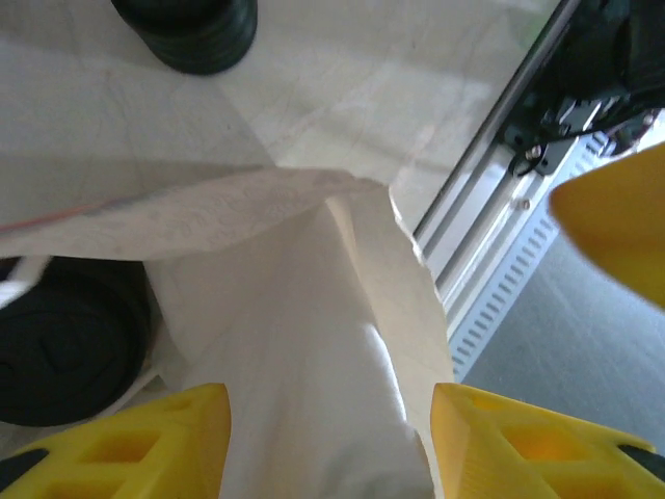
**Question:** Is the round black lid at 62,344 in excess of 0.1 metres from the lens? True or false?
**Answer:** true

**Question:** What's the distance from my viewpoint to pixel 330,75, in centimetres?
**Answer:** Pixel 330,75 appears at a camera distance of 33.8 centimetres.

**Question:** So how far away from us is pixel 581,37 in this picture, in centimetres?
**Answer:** Pixel 581,37 is at a depth of 35.3 centimetres.

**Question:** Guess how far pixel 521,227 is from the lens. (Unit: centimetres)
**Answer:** Pixel 521,227 is at a depth of 40.6 centimetres.

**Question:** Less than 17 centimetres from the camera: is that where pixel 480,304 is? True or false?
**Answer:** false

